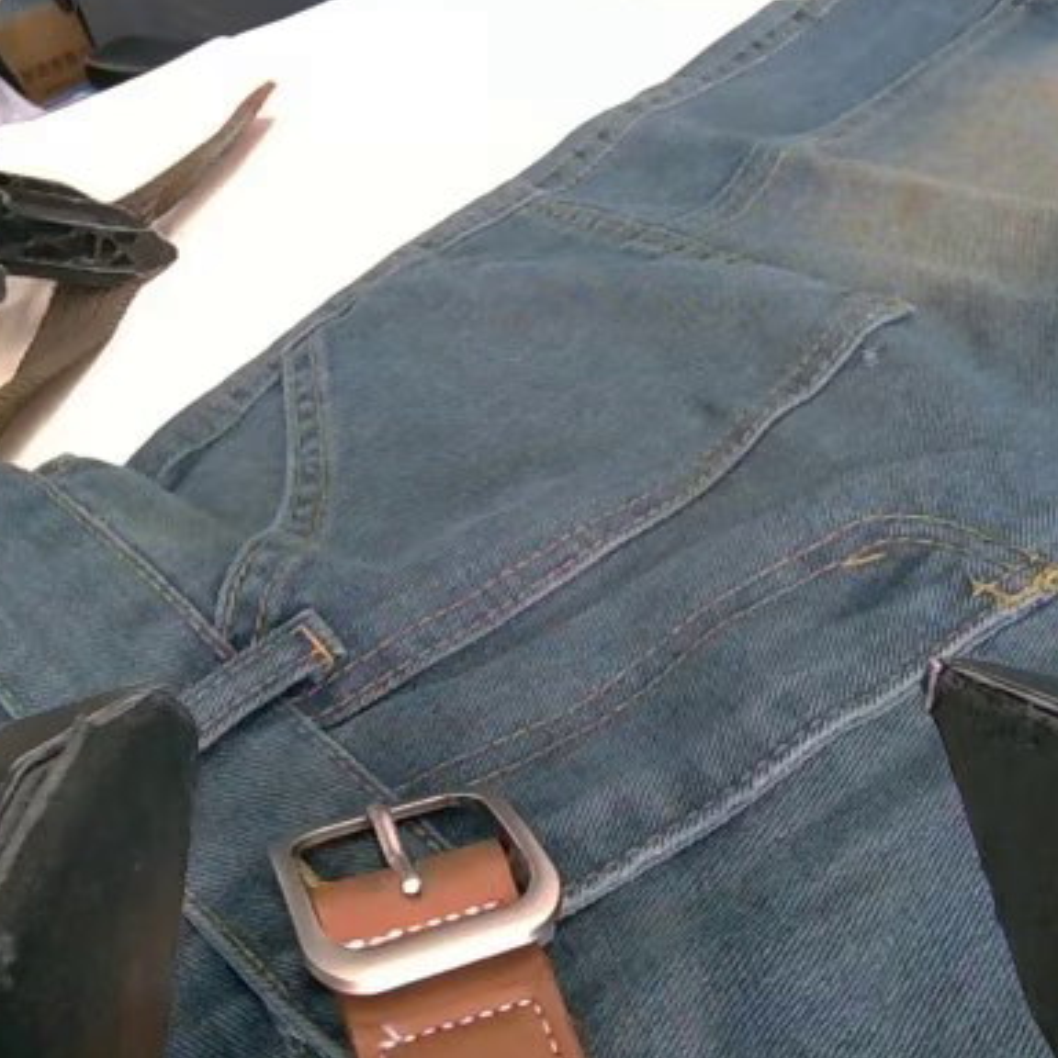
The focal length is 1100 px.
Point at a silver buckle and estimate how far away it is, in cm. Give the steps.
Position in the image: (417, 957)
Endpoints: (296, 925), (542, 846)
Apparent span = sqrt((542 - 296)**2 + (925 - 846)**2) = 258 px
Actual span ~ 4.2 cm
Depth = focal length * actual span / apparent span = 1100 * 4.2 / 258 = 17.9 cm
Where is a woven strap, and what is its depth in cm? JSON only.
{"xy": [81, 323], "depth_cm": 37.9}
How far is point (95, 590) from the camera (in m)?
0.254
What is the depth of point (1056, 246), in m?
0.305
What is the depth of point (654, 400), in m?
0.296
